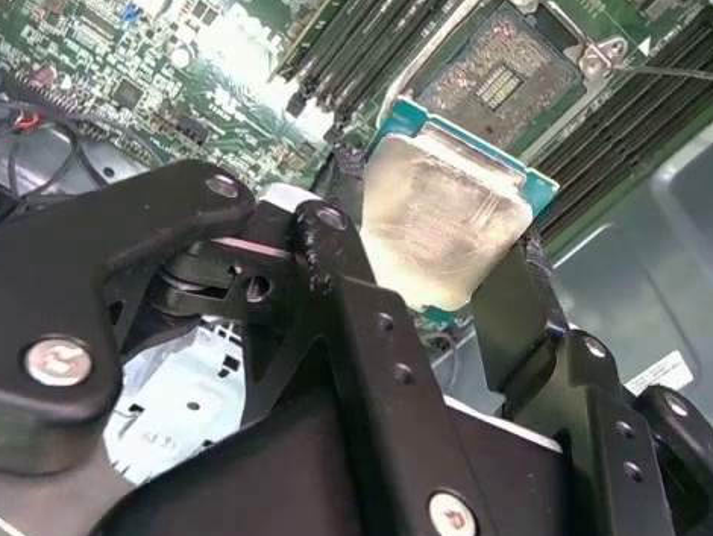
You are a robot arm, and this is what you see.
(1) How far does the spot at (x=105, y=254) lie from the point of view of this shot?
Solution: 0.078 m
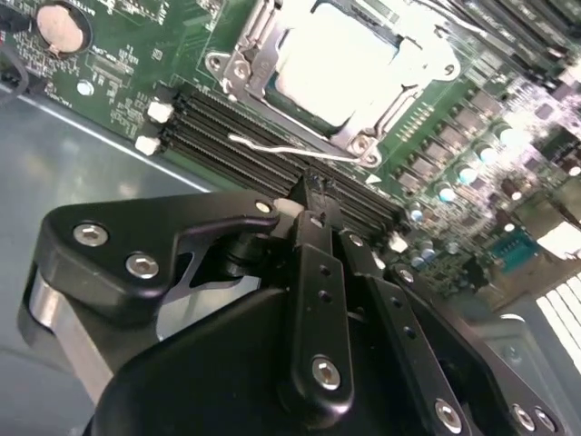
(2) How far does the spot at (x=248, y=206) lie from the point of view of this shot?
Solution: 0.107 m
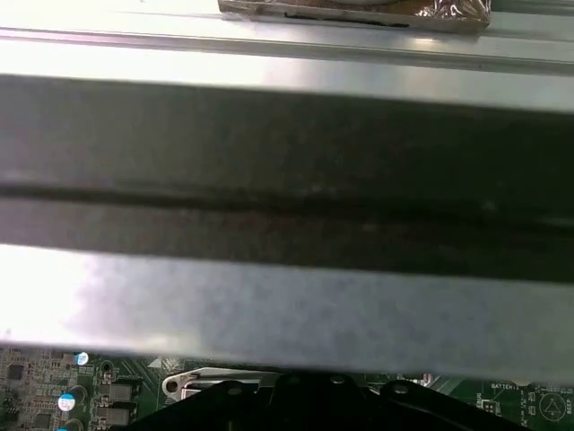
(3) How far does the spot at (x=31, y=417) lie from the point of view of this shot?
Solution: 0.164 m
